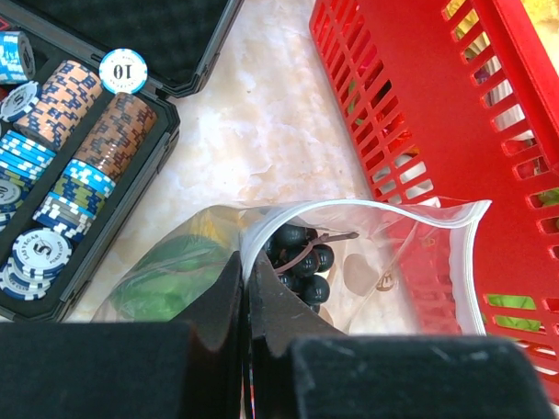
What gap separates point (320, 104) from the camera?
0.440 metres

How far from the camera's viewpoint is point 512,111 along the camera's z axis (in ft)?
0.753

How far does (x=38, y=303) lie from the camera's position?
27.5 centimetres

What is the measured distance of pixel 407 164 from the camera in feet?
1.088

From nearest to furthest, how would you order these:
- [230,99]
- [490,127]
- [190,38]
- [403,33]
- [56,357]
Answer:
[56,357], [490,127], [403,33], [190,38], [230,99]

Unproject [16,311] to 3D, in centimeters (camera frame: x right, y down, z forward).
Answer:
(-18.8, 7.2, 26.8)

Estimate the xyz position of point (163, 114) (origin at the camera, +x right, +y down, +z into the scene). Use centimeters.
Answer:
(-10.0, -8.2, 33.4)

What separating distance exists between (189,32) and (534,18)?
0.326m

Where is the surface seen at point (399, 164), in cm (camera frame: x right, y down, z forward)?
(10.3, -3.9, 35.2)

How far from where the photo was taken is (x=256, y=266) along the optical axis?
12.7 cm

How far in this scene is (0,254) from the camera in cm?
27.3

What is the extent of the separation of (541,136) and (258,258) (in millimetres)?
165

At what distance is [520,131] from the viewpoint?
8.73 inches

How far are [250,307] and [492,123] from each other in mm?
208

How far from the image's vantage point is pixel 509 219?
9.78 inches

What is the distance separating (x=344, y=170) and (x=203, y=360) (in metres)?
0.398

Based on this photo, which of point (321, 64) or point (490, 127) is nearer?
point (490, 127)

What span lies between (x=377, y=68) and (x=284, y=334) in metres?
0.316

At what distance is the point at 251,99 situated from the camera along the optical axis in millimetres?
419

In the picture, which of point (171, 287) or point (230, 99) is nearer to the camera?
point (171, 287)

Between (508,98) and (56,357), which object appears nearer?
(56,357)

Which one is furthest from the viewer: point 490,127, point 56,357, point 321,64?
point 321,64

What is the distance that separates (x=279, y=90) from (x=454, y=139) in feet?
0.694
